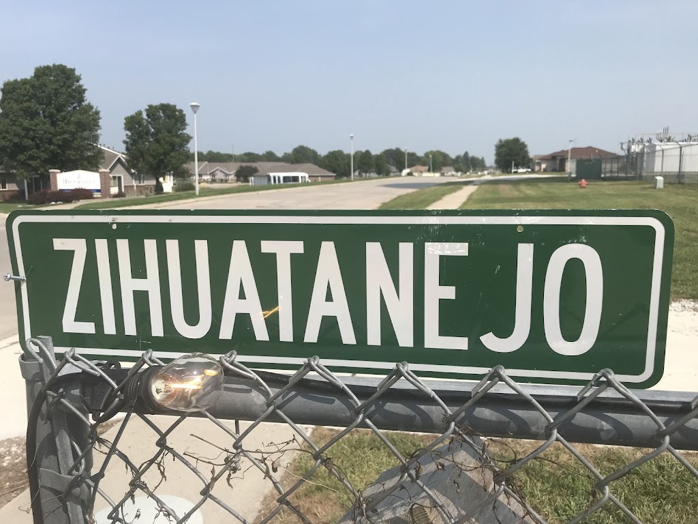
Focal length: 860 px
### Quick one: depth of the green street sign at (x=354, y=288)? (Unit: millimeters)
Around 799 millimetres.

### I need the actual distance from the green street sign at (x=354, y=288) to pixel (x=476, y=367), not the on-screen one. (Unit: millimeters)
Roughly 135 millimetres.

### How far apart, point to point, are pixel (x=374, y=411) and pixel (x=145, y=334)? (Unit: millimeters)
228 millimetres or so.

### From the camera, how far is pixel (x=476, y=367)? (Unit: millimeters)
It's roughly 797 millimetres from the lens.

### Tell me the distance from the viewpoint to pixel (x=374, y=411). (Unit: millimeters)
Pixel (x=374, y=411) sits about 793 millimetres away.

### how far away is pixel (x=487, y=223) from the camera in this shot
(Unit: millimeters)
Pixel (x=487, y=223) sits about 792 millimetres away.

